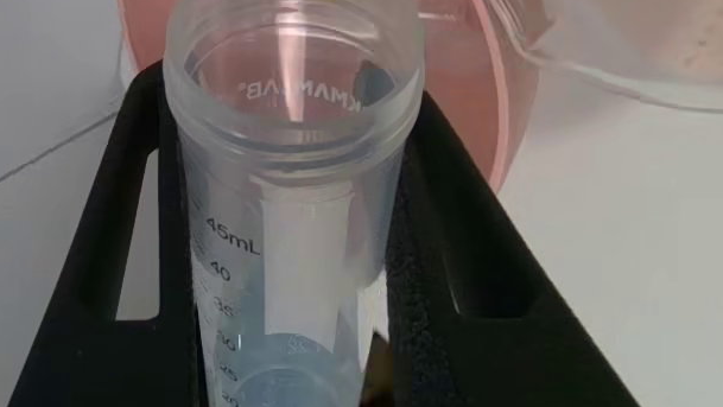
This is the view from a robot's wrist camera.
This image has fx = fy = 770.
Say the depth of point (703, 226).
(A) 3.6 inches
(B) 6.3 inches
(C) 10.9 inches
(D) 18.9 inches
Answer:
(C)
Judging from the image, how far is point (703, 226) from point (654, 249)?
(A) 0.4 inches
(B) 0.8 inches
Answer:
(B)
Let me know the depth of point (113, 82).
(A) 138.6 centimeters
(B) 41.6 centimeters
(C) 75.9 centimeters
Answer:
(B)
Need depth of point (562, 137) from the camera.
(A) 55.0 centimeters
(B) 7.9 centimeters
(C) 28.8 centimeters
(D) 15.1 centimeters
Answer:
(C)
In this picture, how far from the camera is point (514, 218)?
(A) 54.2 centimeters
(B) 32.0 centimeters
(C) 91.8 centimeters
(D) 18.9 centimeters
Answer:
(B)
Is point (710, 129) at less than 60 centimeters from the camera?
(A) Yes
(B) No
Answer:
(A)
